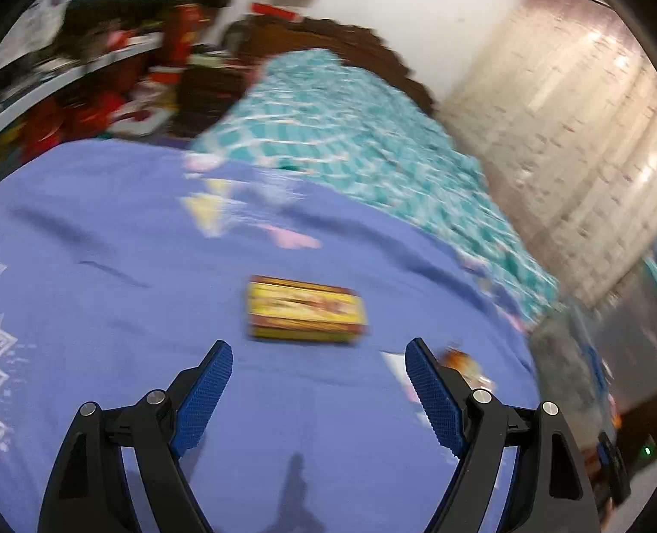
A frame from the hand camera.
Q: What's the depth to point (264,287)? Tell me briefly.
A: The camera sees point (264,287) at a depth of 25.6 cm.
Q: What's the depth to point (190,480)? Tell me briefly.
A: The camera sees point (190,480) at a depth of 12.8 cm.
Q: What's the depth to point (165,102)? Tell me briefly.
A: The camera sees point (165,102) at a depth of 122.3 cm.
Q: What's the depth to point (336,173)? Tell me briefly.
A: The camera sees point (336,173) at a depth of 61.8 cm.
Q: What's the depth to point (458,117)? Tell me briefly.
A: The camera sees point (458,117) at a depth of 173.6 cm.
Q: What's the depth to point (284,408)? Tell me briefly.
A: The camera sees point (284,408) at a depth of 20.8 cm.
